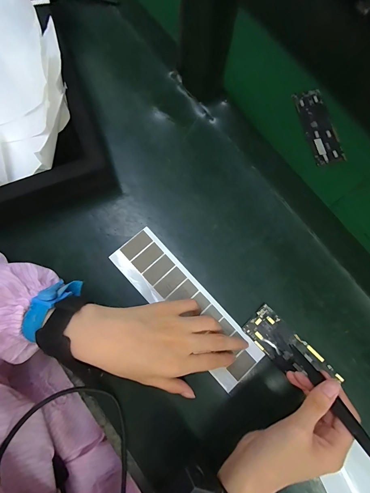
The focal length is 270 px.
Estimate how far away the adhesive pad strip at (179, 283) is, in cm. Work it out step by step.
Endpoints: (126, 241), (246, 375)
Physical span ~ 22.6 cm
Span in the image = sqrt((246 - 126)**2 + (375 - 241)**2) = 180 px
Distance from the camera = focal length * physical span / span in the image = 270 * 22.6 / 180 = 33.9 cm
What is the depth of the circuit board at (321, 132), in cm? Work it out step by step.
Endpoints: (304, 92), (330, 163)
Physical span ~ 11.2 cm
Span in the image = sqrt((330 - 304)**2 + (163 - 92)**2) = 76 px
Distance from the camera = focal length * physical span / span in the image = 270 * 11.2 / 76 = 39.8 cm
